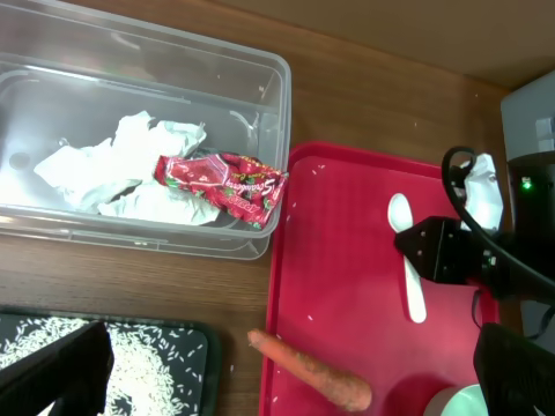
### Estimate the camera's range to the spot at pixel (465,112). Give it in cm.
54.6 cm

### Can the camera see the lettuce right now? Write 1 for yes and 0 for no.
0

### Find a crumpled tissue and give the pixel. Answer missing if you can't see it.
(117,173)

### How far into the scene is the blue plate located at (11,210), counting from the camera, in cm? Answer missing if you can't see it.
missing

